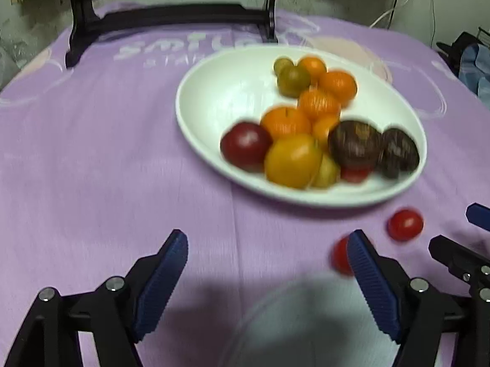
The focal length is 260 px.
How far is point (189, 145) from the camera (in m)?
0.223
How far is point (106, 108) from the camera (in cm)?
24.3
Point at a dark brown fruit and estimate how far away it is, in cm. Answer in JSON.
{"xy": [356, 145], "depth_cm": 17.6}
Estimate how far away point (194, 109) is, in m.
0.233
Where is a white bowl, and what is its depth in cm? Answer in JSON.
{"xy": [232, 86], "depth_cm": 28.4}
